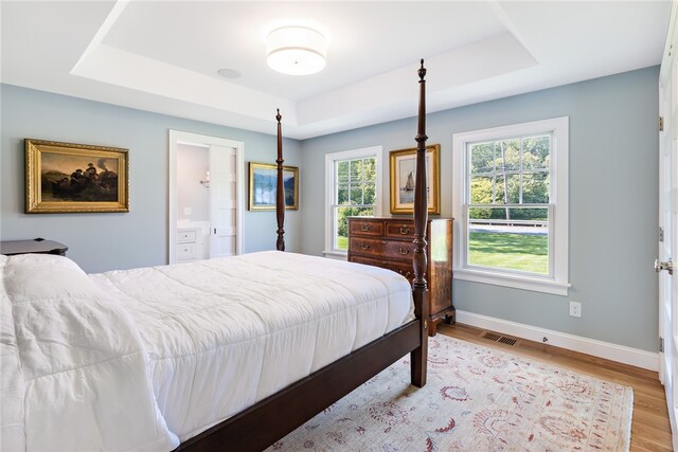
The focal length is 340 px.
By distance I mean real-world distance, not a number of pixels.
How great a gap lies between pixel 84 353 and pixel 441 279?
10.3 ft

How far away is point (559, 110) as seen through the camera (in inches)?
119

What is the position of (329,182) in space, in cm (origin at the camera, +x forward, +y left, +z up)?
(507, 13, 65)

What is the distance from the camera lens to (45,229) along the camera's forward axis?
3199 mm

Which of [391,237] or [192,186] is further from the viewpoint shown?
[192,186]

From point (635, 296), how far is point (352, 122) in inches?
129

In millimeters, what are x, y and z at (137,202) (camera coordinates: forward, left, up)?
(3742, 2220, 256)

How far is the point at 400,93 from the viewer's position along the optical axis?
133 inches

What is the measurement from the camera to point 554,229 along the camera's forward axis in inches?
122

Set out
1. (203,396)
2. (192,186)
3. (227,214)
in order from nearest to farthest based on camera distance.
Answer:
1. (203,396)
2. (227,214)
3. (192,186)

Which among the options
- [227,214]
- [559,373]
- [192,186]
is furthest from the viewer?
[192,186]

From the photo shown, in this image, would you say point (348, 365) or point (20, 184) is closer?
point (348, 365)

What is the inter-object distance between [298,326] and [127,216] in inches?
122

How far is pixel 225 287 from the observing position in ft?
6.08

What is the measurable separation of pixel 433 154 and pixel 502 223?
1058mm

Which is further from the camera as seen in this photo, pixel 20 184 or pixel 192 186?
pixel 192 186

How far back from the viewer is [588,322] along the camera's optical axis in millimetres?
2926

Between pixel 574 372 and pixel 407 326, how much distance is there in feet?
4.83

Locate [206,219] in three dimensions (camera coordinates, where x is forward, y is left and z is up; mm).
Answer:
(6039, 2360, 113)

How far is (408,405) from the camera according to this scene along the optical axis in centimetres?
216

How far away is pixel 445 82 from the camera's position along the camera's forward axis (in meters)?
3.09

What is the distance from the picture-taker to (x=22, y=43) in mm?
2295

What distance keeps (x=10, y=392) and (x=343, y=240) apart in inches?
170
